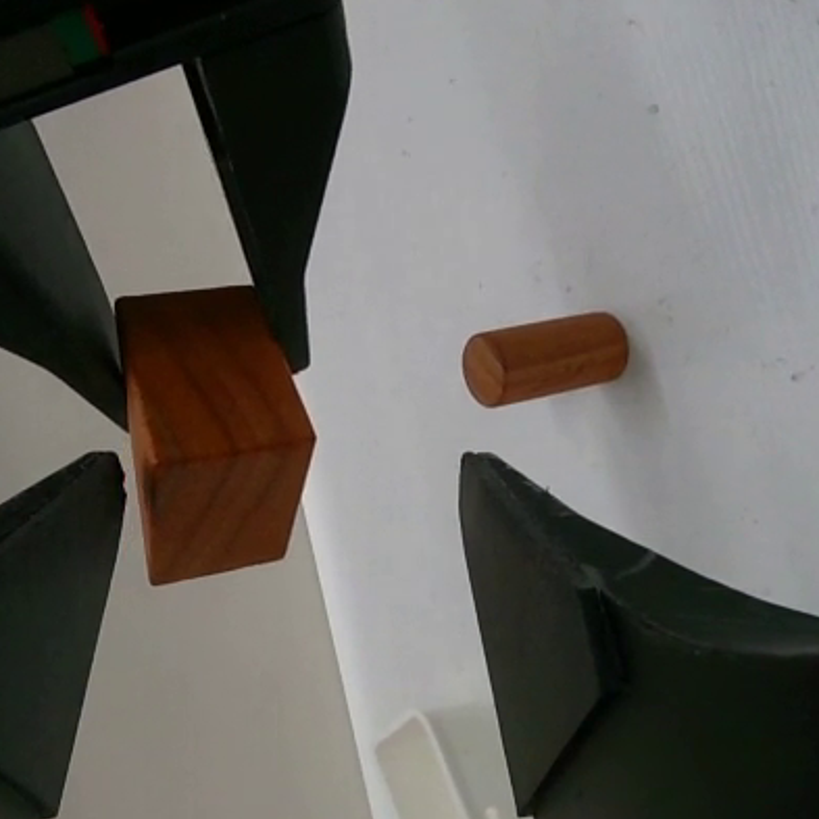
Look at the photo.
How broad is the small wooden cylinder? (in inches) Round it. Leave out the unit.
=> 1
